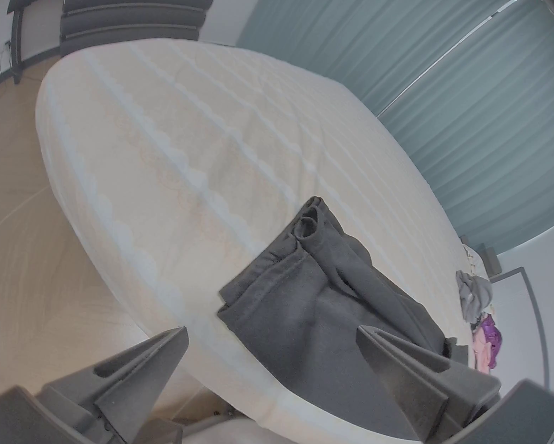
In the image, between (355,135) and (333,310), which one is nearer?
(333,310)

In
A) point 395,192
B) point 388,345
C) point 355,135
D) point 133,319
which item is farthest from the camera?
point 355,135

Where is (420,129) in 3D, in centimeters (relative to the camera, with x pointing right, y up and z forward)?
(110.9, 74.4, 114.2)

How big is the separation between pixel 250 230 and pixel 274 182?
0.229 ft

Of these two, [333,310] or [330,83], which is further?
[330,83]

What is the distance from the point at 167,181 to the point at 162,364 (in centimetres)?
13.1

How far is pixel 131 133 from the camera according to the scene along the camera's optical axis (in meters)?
0.138

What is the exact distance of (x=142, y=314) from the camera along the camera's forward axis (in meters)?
0.101

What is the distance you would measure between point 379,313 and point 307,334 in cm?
10.4

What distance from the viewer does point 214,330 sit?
0.354ft

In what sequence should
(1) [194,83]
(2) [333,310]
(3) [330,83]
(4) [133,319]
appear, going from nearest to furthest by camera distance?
1. (4) [133,319]
2. (2) [333,310]
3. (1) [194,83]
4. (3) [330,83]

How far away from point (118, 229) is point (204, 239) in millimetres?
65

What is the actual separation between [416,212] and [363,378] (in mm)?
515

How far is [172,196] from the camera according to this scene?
0.134 meters

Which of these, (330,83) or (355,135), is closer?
(355,135)

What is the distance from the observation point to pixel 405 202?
0.440m

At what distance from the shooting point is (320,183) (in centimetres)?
24.9

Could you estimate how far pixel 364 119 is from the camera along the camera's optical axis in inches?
27.94

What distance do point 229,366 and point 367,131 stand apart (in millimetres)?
743

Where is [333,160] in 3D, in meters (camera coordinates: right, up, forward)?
(0.098, 0.108, 0.306)

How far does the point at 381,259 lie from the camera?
24.4 centimetres

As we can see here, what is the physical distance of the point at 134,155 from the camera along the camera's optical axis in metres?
0.131

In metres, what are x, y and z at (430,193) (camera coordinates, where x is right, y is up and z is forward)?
(0.901, 0.190, 0.894)
